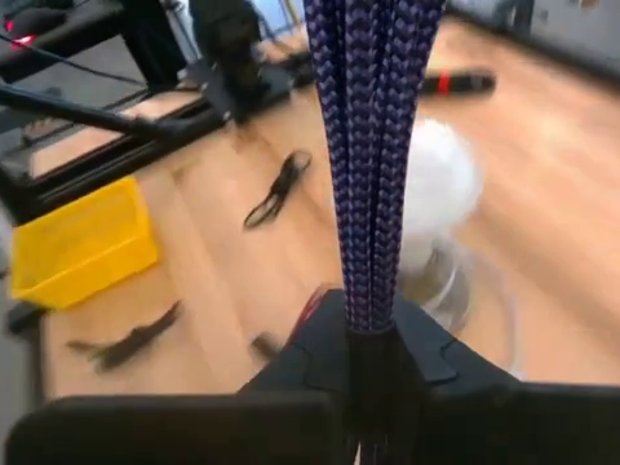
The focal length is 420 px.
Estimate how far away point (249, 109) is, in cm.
62.6
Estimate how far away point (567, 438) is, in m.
0.036
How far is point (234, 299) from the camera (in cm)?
43.7
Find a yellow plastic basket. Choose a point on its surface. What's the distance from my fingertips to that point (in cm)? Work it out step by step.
Where the fingertips would meet: at (360, 306), depth ≈ 10.9 cm
Yellow plastic basket: at (84, 246), depth ≈ 52.2 cm
Forward = object depth − fingertip depth = 52.2 − 10.9 = 41.3 cm
Right of the fingertips ≈ -30.5 cm
Down from the fingertips ≈ -0.5 cm
Distance = √(forward² + right² + down²) = √(41.3² + (-30.5)² + (-0.5)²) = 51.3 cm
